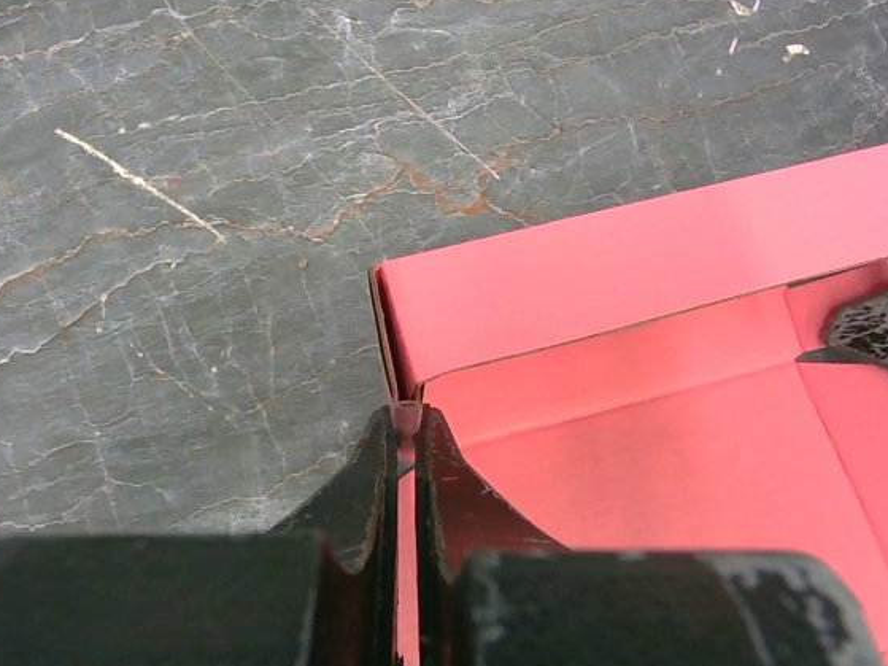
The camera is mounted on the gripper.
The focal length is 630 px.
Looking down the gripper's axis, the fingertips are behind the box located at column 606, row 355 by 0.033m.
